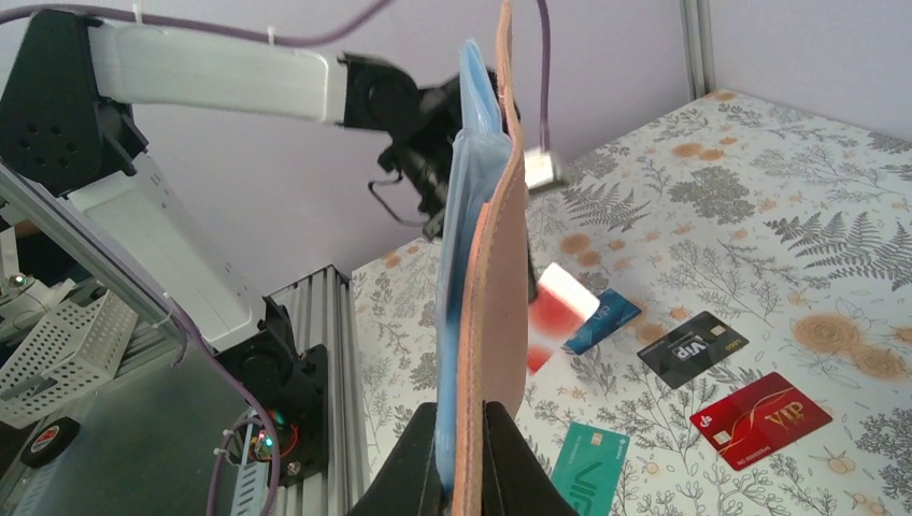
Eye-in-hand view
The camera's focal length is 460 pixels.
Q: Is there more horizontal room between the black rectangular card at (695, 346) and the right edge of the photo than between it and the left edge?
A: no
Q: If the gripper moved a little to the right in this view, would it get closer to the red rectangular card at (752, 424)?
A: yes
